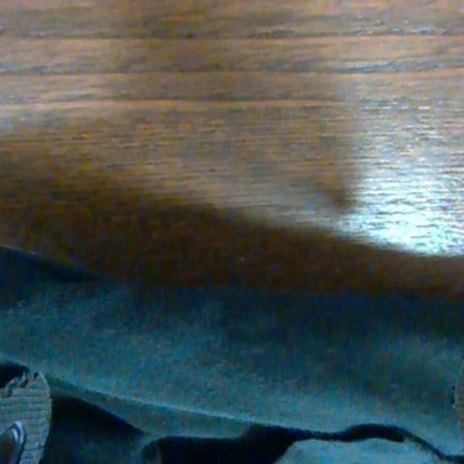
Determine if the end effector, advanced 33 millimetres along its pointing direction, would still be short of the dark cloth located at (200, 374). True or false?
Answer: false
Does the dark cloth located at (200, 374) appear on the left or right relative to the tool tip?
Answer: left
